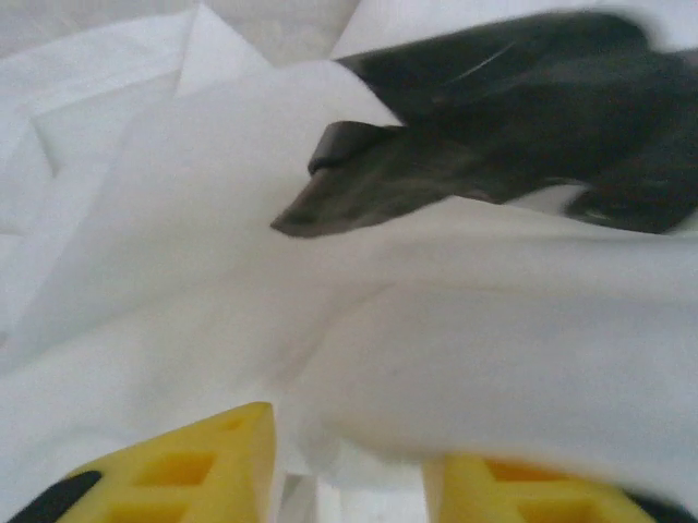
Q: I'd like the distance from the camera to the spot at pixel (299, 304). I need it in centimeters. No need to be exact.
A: Approximately 17 cm
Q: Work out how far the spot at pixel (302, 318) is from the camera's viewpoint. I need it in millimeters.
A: Approximately 172 mm
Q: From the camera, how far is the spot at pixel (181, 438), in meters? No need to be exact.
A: Approximately 0.07 m
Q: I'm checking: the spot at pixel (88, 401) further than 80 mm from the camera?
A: Yes
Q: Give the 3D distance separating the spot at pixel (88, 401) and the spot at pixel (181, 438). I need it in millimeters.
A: Approximately 108 mm
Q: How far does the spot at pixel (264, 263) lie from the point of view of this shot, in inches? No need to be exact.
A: Approximately 7 in
